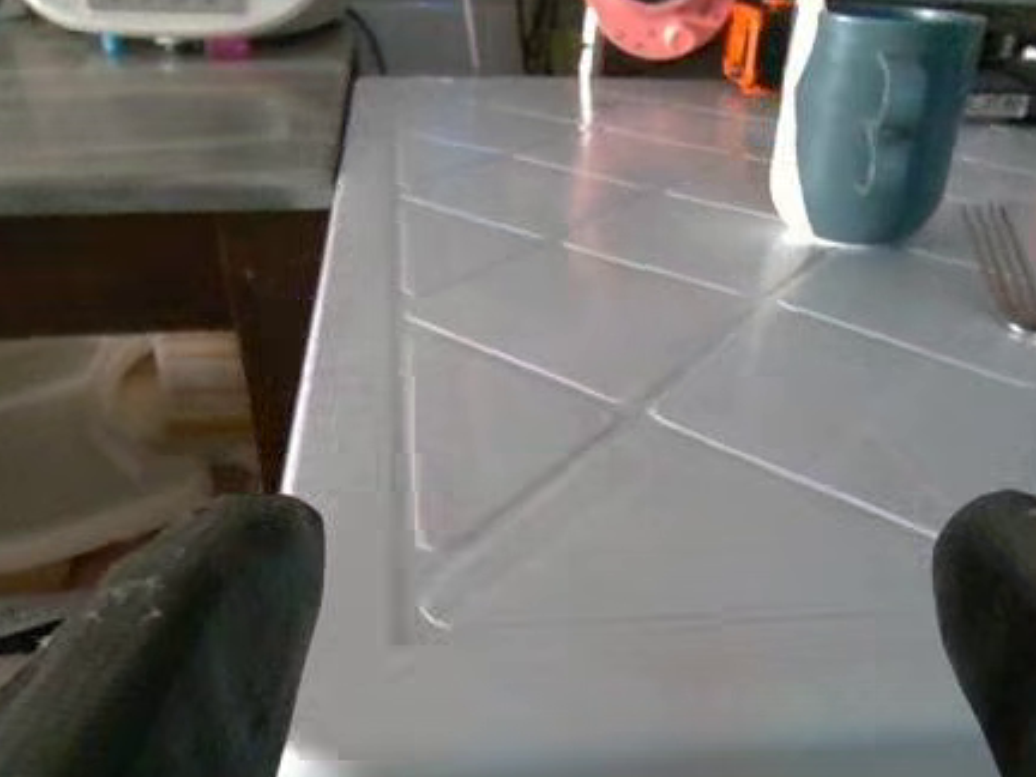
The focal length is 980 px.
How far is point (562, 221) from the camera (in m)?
0.45
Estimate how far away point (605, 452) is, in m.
0.26
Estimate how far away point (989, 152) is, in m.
0.64
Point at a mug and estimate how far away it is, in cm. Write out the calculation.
Location: (874, 77)
Opposite edges: (850, 244), (891, 8)
Size in the image = sqrt((891 - 850)**2 + (244 - 8)**2) = 240 px
Actual size ~ 9.4 cm
Depth = focal length * actual size / size in the image = 980 * 9.4 / 240 = 38.4 cm
